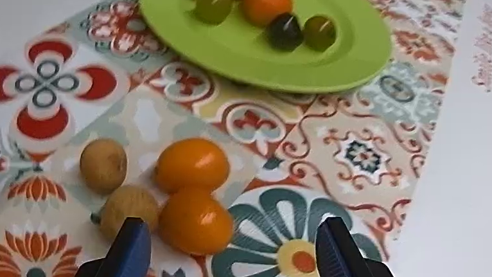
> A gripper sweeps horizontally across the image from the right edge to the left edge. Which does it pass first, the brown fruit at (104, 159) or the small orange at (196, 225)?
the small orange
> If some code reports x(the small orange at (196, 225)) > x(the brown fruit at (104, 159)) for this photo, which way across the image, left or right, does its x-axis run?
right
> After rotating the image 180 degrees, would the small orange at (196, 225) be shown higher than the brown fruit at (104, 159)?
yes
